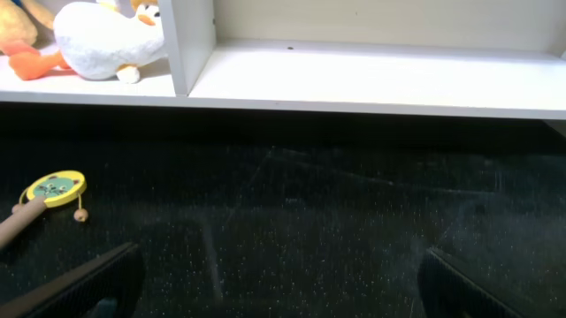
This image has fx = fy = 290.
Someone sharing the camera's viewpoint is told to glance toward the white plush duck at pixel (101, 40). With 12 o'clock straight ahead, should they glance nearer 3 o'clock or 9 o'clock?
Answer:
9 o'clock
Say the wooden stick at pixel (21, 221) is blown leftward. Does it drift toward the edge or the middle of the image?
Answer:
the edge
